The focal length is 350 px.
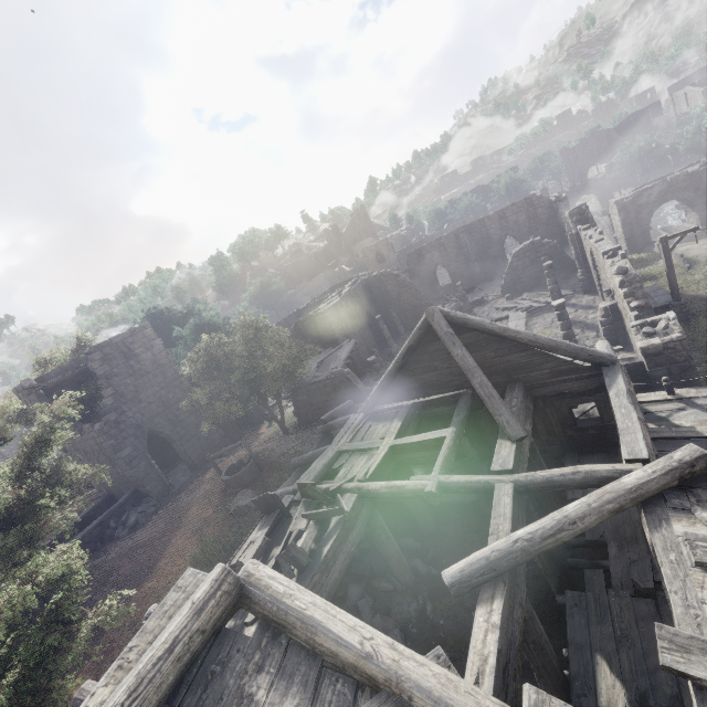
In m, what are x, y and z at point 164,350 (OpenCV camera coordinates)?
(-12.57, -0.18, 23.45)

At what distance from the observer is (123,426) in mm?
20234

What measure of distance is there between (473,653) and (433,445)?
5.79 meters

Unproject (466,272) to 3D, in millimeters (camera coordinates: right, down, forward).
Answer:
(13753, -9862, 42938)

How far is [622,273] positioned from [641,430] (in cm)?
1113

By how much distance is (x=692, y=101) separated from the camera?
235 feet

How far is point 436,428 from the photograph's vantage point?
1356 centimetres

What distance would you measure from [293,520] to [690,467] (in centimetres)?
841

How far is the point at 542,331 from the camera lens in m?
22.8

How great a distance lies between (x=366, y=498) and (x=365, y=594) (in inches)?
119

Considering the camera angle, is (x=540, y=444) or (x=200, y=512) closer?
(x=540, y=444)

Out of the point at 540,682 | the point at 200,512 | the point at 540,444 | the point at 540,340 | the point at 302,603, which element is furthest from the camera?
the point at 200,512

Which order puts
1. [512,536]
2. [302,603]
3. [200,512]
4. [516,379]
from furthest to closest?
[200,512] → [516,379] → [512,536] → [302,603]

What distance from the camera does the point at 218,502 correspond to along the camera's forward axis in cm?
1744

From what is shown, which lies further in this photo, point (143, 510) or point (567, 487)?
point (143, 510)

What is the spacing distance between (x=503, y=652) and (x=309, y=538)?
14.5 ft

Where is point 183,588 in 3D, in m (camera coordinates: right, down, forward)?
(-2.05, 2.84, 4.27)

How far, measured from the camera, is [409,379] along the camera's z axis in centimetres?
1316

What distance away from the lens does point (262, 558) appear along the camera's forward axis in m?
9.19

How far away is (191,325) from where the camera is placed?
121 ft

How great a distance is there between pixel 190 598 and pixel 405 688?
7.88 feet

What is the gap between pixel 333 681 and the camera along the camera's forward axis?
357 cm

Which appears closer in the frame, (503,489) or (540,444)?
(503,489)
